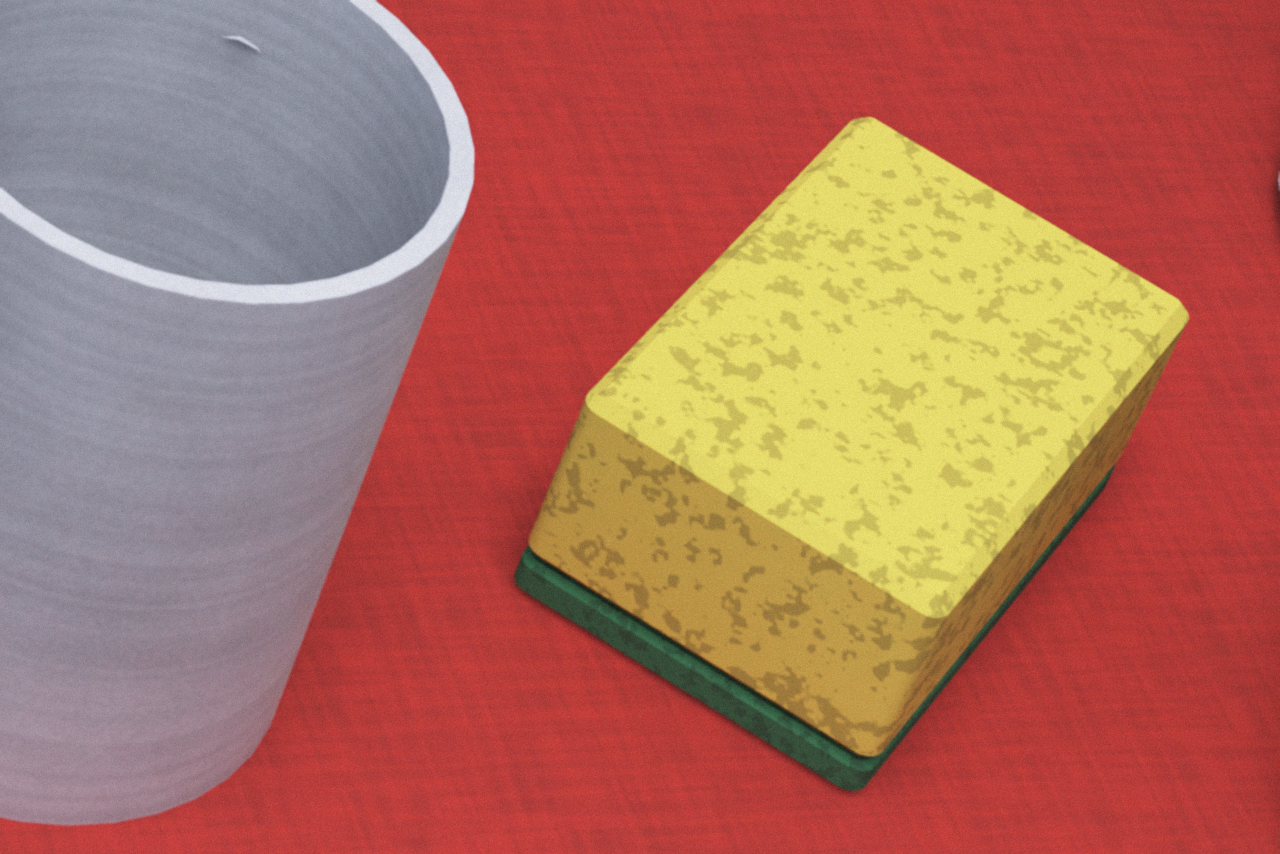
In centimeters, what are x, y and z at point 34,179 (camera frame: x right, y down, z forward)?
(-7.8, -3.2, 73.1)

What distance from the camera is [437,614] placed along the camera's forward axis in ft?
2.515

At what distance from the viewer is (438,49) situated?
2.808ft

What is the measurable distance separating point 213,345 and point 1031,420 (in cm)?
15.2

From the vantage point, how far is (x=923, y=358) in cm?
77.8

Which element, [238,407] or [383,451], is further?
[383,451]

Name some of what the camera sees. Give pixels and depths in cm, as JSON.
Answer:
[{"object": "sponge", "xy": [849, 449], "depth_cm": 75.9}]

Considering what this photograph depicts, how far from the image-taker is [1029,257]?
801 mm

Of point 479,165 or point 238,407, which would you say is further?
point 479,165

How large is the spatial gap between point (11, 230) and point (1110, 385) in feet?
0.617

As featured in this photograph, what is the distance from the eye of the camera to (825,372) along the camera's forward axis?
769 millimetres

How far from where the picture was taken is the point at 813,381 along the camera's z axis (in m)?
0.767

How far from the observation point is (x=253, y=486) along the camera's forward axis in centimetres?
68.4

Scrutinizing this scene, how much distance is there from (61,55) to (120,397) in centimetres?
6.6

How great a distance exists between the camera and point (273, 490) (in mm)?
687

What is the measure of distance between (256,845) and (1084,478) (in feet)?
0.459

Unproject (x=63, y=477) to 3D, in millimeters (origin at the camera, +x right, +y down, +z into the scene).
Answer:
(-68, 6, 677)

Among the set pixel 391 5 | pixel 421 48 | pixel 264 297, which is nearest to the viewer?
pixel 264 297
